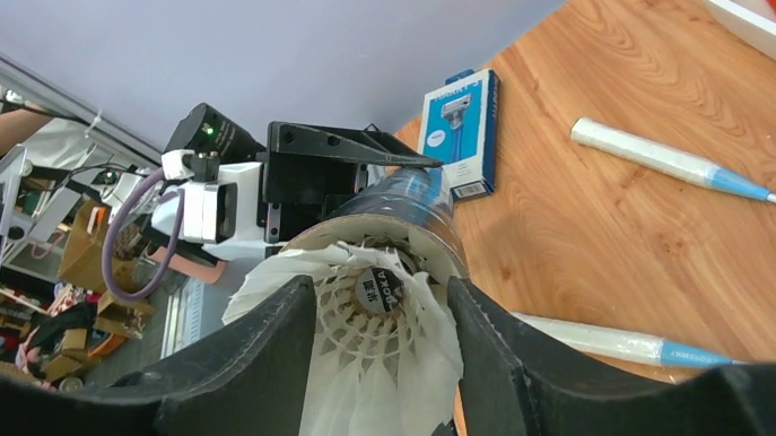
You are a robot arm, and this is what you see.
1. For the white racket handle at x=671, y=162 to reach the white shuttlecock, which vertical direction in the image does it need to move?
down
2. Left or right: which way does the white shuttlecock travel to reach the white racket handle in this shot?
right
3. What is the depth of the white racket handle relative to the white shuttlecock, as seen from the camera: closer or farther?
farther
